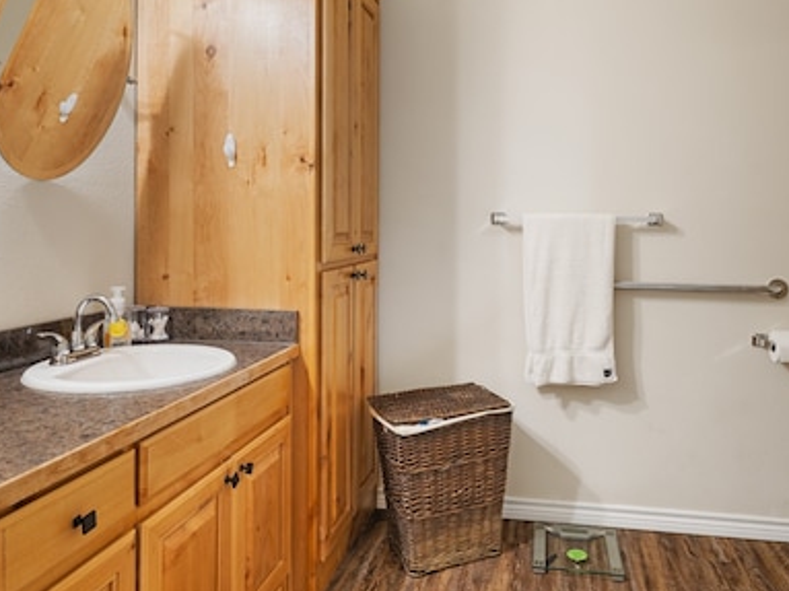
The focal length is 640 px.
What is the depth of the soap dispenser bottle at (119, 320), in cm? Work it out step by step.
Endpoints: (116, 285), (120, 345)
Actual span: about 16.7 cm
Apparent span = sqrt((120 - 116)^2 + (345 - 285)^2) = 60 px
Depth = focal length * actual span / apparent span = 640 * 16.7 / 60 = 178.1 cm
